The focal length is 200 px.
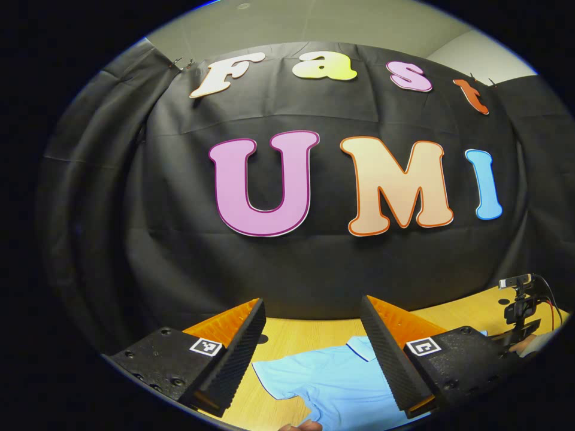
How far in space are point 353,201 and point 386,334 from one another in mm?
402

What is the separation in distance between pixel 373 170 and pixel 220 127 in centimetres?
46.7

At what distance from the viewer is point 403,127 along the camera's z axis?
0.417 m

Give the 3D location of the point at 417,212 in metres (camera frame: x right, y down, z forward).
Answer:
(0.333, -0.010, 0.411)

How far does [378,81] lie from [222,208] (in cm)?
67.5

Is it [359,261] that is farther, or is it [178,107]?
[178,107]

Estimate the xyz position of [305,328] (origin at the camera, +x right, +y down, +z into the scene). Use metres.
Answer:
(0.040, 0.369, 0.462)

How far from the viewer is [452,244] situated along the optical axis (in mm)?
392

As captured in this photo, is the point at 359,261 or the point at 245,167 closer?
the point at 359,261

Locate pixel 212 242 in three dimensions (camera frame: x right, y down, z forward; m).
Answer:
(-0.216, 0.084, 0.511)

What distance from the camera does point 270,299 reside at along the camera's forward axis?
0.503 m

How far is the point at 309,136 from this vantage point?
1.487 feet

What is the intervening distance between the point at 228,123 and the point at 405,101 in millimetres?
559

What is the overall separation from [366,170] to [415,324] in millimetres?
431

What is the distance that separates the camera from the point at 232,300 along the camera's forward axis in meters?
0.529

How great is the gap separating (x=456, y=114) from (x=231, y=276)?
3.162 feet

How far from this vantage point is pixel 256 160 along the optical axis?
0.486 m

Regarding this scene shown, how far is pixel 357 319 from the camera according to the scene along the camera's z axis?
46.5 centimetres

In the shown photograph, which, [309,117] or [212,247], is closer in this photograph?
[309,117]

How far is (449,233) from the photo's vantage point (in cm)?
39.3

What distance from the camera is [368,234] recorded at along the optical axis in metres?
0.436
